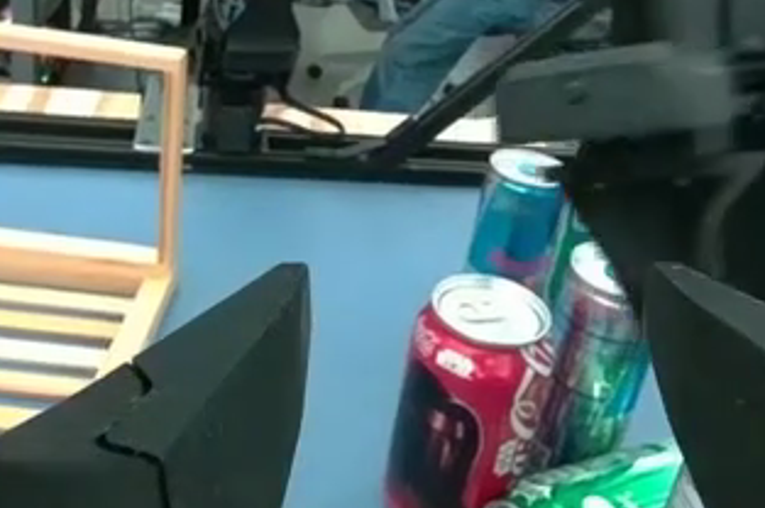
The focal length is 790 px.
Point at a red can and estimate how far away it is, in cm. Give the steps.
Location: (482, 350)
Edges: (399, 400), (538, 425)
Size in the image = √((538 − 399)² + (425 − 400)²) = 141 px
Physical size ≈ 6.4 cm
Distance = focal length × physical size ÷ size in the image = 790 × 6.4 ÷ 141 = 35.9 cm
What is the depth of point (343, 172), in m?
0.724
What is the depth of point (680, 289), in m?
0.096
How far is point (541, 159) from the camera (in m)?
0.484
